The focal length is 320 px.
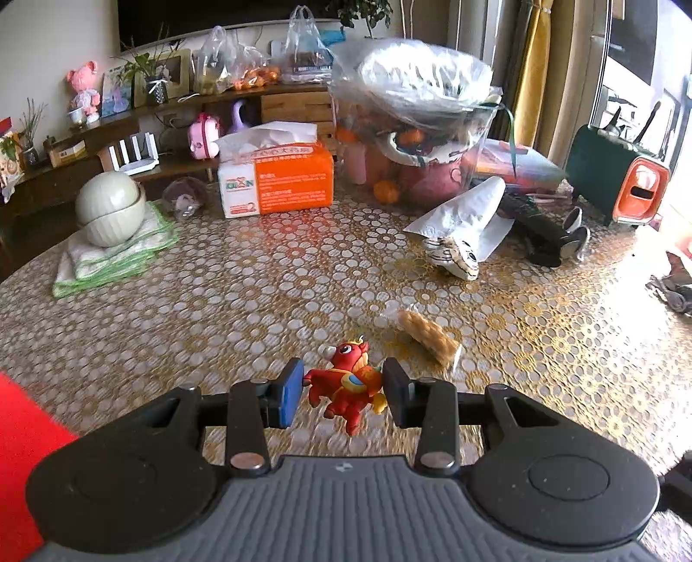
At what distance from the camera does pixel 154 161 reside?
4.522ft

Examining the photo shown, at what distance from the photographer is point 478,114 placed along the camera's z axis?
32.8cm

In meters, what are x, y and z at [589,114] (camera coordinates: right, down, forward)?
(1.150, -0.814, 1.017)

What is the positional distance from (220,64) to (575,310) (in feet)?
5.084

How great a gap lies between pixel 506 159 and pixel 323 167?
307 millimetres

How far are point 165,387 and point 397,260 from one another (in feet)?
0.787

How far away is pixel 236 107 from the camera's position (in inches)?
49.46

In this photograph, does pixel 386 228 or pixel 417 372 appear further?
pixel 386 228

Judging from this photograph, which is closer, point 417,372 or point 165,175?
point 417,372

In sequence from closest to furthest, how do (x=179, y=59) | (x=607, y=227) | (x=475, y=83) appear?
(x=475, y=83) < (x=607, y=227) < (x=179, y=59)

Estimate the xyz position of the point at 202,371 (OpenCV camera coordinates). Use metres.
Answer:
(-0.104, 0.061, 0.220)

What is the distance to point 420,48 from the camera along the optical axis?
291mm

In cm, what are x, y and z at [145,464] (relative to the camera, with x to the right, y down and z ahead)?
(-4.1, 3.6, 5.1)

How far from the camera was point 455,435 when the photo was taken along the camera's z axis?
2.66 inches

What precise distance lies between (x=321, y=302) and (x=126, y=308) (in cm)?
19.0

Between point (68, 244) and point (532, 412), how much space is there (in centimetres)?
50.0

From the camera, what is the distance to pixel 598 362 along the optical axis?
0.737 feet

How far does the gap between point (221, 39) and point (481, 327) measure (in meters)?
1.556

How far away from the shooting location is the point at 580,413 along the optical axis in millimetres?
191

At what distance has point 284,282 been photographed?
0.960 ft

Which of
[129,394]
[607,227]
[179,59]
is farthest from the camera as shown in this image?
[179,59]

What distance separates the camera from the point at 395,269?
311 mm

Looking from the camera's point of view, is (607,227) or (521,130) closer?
(607,227)
